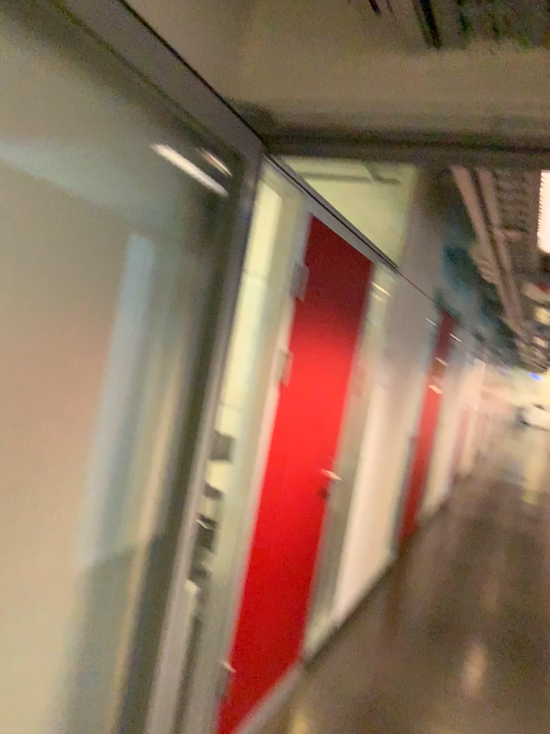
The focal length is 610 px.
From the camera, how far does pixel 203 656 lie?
7.26 ft

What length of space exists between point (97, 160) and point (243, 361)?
3.31 ft

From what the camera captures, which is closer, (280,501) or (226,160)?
(226,160)

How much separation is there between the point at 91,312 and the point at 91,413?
20cm

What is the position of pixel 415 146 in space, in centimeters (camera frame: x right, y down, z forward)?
(32, -48, 139)

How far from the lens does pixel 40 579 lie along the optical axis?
4.04ft

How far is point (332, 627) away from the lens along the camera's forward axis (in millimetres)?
3514

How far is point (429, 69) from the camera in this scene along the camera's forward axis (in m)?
1.31

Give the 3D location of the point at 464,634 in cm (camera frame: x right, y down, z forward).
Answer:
(117, 169, 375)

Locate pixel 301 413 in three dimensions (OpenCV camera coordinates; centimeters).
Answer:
(12, 23, 265)

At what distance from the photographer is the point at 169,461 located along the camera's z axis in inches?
57.0

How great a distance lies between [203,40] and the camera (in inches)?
55.6

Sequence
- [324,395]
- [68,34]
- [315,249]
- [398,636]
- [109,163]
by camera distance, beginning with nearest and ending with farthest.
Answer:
[68,34]
[109,163]
[315,249]
[324,395]
[398,636]

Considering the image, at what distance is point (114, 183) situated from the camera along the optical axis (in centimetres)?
121

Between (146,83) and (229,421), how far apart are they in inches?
46.8

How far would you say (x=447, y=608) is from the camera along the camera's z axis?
13.4 feet

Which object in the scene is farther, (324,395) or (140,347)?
(324,395)

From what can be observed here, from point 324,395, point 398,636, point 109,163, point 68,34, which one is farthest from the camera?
point 398,636

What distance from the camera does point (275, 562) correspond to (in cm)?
270

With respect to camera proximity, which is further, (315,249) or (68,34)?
(315,249)

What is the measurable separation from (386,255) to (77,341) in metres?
2.67

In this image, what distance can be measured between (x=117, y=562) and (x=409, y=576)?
3534mm

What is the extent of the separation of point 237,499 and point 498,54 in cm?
157
